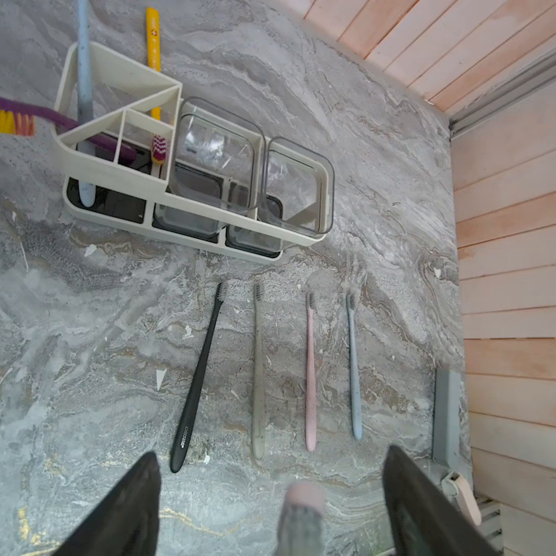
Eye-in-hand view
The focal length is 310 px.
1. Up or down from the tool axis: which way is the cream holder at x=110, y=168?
up
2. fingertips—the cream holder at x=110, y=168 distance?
19.3 cm
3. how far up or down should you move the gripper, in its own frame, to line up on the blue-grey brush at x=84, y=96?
up: 9.9 cm
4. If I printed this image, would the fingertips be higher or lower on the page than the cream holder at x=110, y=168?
lower
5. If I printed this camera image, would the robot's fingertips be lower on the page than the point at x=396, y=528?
no
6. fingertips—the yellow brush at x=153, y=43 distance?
39.5 cm
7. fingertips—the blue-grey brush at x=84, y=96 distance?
23.6 cm
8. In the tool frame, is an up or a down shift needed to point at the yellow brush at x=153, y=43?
up
